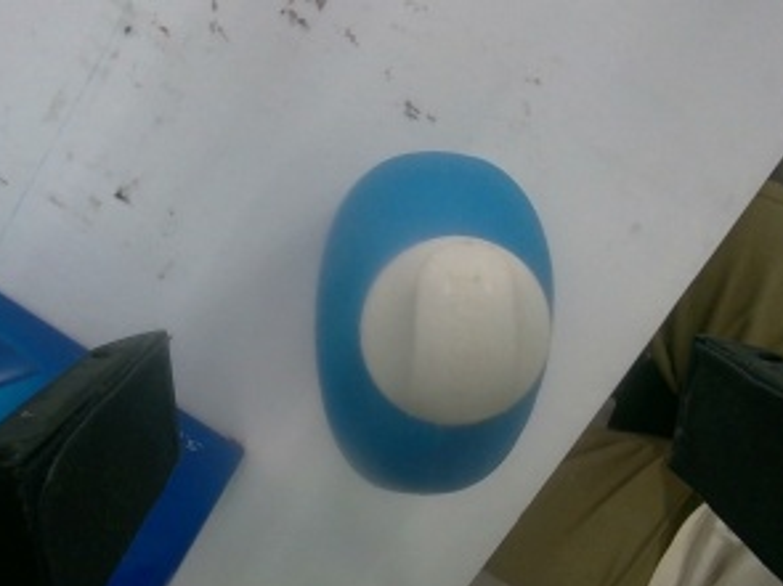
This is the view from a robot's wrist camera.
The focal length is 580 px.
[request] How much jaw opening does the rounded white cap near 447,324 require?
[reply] around 3.2 centimetres
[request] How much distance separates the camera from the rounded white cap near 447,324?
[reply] around 9.0 centimetres
